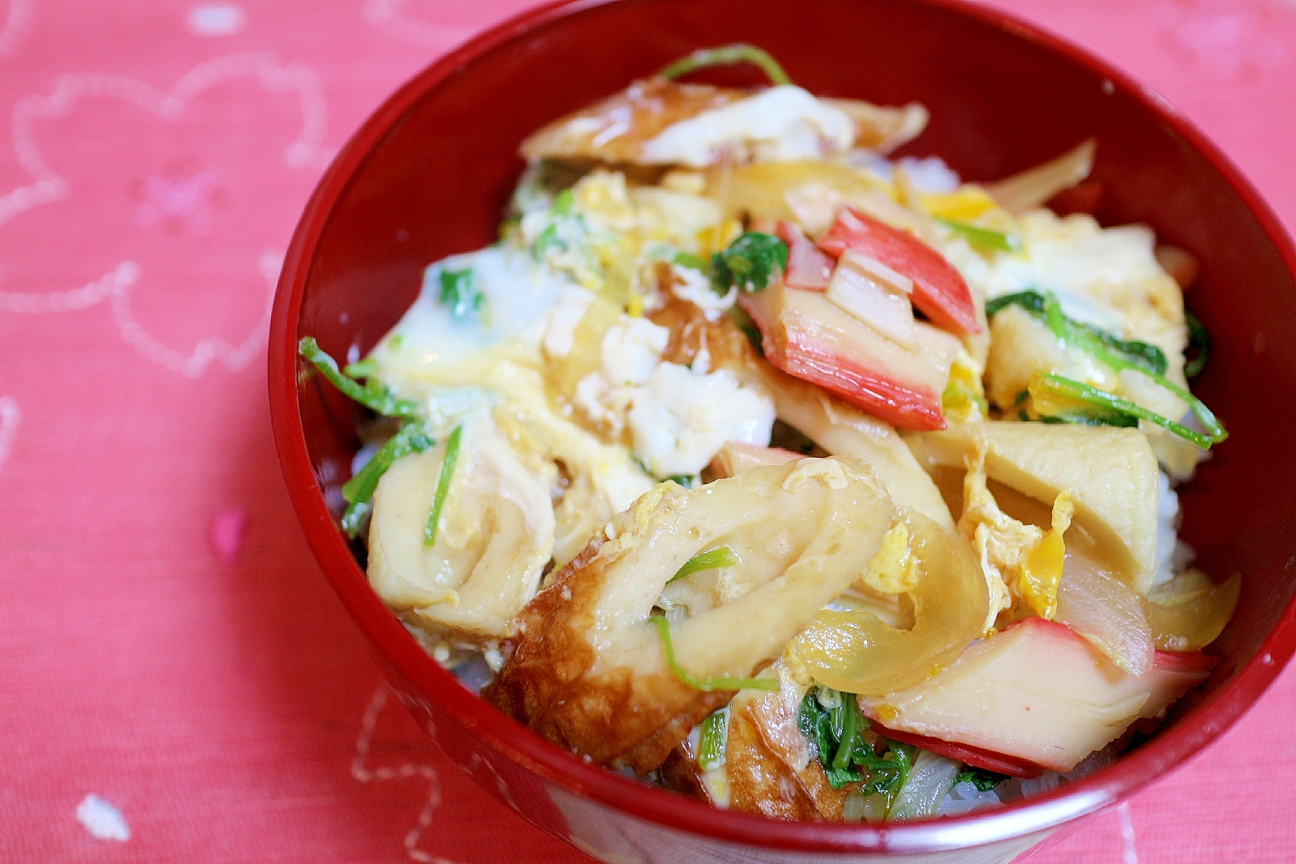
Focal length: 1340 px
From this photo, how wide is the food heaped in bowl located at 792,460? About 5 in.
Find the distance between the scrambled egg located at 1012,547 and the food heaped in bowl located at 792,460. About 1 in.
